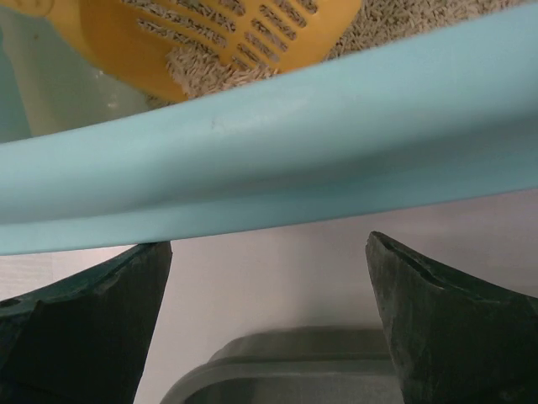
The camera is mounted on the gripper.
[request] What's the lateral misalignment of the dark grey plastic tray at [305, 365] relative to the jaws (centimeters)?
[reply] right: 1.8
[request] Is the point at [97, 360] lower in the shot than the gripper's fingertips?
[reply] yes
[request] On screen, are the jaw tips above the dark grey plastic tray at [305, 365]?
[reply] yes
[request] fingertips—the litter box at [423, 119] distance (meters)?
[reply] 0.098
